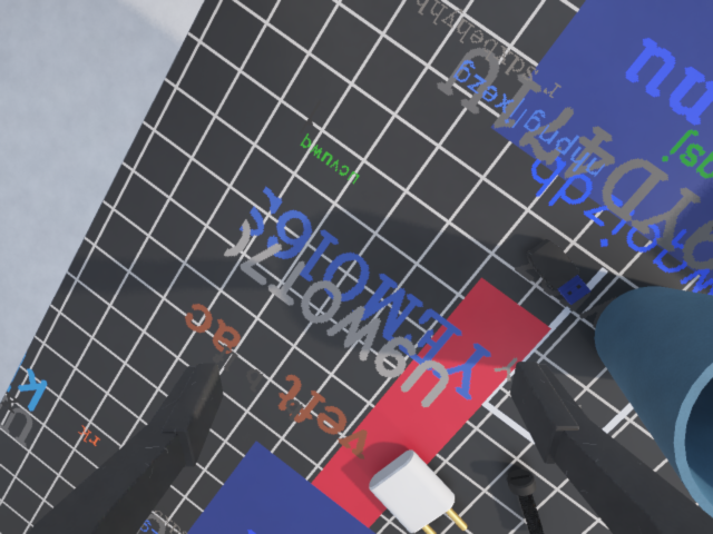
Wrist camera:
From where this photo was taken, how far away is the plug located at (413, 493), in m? 0.236 m
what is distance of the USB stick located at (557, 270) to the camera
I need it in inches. 8.0 in
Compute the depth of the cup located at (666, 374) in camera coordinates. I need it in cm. 13.7 cm
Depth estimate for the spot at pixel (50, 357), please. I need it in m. 0.284 m
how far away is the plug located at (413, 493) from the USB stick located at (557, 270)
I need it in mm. 152 mm
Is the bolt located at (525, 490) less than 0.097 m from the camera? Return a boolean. False
